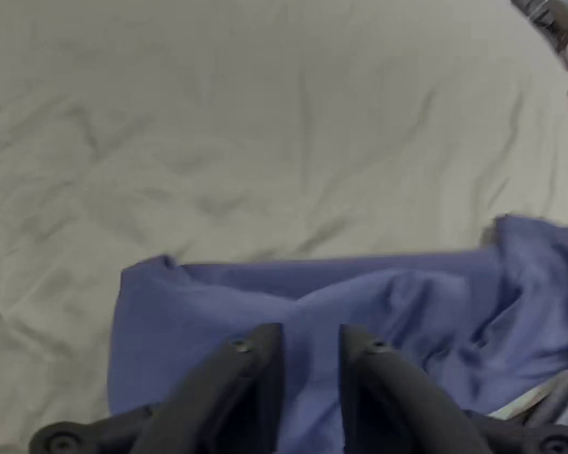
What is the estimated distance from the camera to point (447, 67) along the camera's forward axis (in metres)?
0.321

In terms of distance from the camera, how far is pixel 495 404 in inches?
4.78

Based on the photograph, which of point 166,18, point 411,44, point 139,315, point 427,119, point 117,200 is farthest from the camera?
point 411,44

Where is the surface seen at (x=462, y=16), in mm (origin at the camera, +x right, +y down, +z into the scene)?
(350, -415, 437)

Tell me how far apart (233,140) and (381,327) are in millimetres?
149

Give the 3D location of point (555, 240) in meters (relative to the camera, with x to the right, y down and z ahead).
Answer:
(0.254, 0.020, 0.213)

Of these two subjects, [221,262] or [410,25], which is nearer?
[221,262]

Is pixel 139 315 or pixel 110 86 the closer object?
pixel 139 315

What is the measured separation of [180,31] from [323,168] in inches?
7.04

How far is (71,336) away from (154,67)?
0.196 meters

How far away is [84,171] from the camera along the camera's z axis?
0.541 feet

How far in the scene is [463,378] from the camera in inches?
4.98

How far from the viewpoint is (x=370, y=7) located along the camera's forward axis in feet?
1.073

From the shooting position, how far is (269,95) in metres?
0.224

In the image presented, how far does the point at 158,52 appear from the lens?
8.31 inches

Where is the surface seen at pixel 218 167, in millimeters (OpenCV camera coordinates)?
(-43, -37, 192)

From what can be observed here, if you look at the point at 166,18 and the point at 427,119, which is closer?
the point at 166,18

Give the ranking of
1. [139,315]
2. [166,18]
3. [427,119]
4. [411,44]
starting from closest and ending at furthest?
[139,315] < [166,18] < [427,119] < [411,44]

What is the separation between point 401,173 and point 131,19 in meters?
0.279

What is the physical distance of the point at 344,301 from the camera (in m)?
0.124

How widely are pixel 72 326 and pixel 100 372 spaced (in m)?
0.028

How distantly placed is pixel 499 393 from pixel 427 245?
0.392ft

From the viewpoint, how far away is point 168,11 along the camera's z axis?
0.231m
